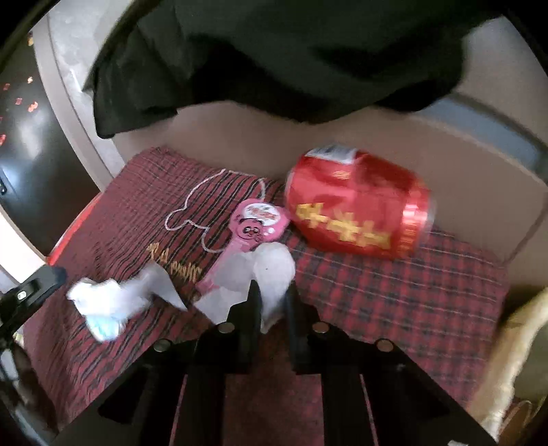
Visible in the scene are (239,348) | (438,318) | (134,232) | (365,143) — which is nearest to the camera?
(239,348)

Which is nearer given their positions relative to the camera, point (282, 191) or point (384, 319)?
point (384, 319)

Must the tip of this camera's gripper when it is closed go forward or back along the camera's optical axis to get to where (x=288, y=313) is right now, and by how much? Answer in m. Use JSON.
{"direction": "back", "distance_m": 0.036}

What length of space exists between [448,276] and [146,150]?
1.571 feet

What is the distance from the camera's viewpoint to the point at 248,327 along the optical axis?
8.1 centimetres

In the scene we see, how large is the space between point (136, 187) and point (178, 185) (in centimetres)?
9.4

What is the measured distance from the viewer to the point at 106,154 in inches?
19.99

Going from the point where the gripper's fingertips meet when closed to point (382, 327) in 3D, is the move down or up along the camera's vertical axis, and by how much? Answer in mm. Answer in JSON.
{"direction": "down", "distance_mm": 28}

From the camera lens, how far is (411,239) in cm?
11.2

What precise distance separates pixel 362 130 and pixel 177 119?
25.5 centimetres

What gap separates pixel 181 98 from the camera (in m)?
0.207

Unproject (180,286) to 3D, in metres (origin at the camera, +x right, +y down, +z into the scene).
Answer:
(-0.082, 0.048, 0.169)

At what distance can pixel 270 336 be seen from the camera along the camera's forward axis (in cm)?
13.1

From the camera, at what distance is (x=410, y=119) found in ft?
0.354

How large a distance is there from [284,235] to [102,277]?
227 mm

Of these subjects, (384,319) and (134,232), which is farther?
(134,232)

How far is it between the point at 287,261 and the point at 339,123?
11.4 centimetres

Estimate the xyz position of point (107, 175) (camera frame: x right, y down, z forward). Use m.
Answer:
(-0.579, -0.200, 0.547)

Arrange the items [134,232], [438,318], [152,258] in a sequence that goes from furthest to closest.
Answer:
[134,232]
[152,258]
[438,318]

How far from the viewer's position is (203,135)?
0.251 meters

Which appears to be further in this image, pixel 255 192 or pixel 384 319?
pixel 255 192

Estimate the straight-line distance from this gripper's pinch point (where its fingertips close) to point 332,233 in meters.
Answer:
0.056

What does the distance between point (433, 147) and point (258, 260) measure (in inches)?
5.79

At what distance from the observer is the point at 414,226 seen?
10.8 centimetres

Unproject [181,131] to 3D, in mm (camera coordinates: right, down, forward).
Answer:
(-138, -152, 271)

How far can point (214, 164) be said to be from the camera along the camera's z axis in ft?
0.943

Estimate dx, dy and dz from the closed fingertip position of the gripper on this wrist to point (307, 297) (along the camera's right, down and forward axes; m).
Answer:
(0.023, 0.010, 0.016)
